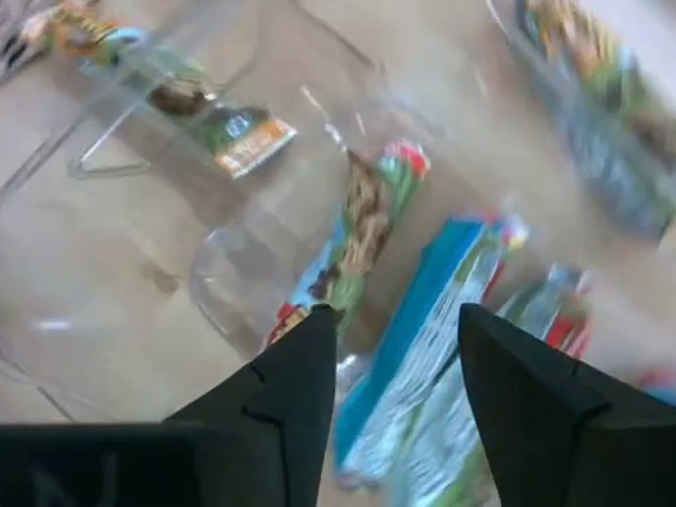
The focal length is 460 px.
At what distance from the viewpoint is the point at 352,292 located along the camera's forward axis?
0.21 metres

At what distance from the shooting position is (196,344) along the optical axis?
227 mm

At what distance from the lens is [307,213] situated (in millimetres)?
223

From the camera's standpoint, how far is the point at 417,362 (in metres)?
0.19

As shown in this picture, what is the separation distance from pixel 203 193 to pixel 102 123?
6.6 cm

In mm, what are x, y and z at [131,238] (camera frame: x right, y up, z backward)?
(-103, 7, -235)

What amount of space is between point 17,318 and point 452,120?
0.24m

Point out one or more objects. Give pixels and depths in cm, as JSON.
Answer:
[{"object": "blue bar", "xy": [411, 331], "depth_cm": 18.8}]

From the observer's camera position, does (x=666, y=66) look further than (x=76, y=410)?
No

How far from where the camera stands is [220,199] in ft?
0.76

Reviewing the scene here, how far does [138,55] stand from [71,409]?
0.571 feet

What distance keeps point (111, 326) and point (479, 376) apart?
0.20 m

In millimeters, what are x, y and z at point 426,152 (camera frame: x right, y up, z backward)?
(42, 48, -217)

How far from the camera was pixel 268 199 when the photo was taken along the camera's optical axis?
227 millimetres

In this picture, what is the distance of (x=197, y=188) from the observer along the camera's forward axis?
0.23 metres

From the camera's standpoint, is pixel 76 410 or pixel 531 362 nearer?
pixel 531 362

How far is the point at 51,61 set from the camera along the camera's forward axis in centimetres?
24.6

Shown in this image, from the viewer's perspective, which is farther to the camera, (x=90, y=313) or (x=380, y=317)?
(x=90, y=313)
